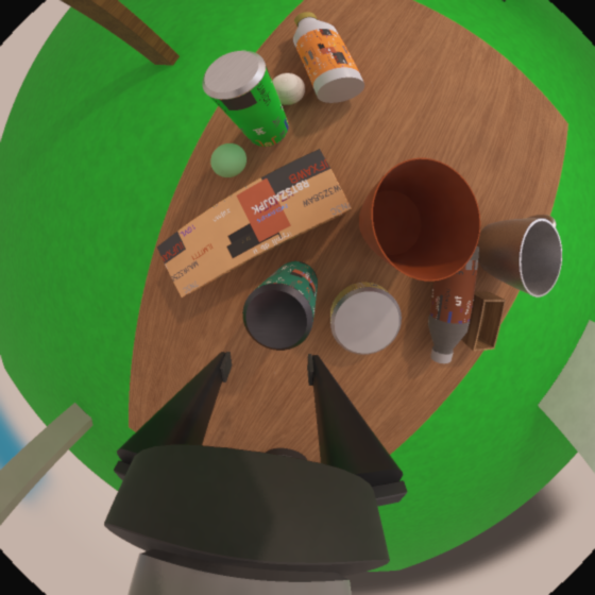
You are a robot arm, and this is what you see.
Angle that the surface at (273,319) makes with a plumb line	90 deg
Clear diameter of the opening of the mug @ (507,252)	3.3 inches
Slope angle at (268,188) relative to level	0 deg
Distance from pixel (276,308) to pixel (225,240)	4.6 inches
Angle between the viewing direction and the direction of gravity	17 deg
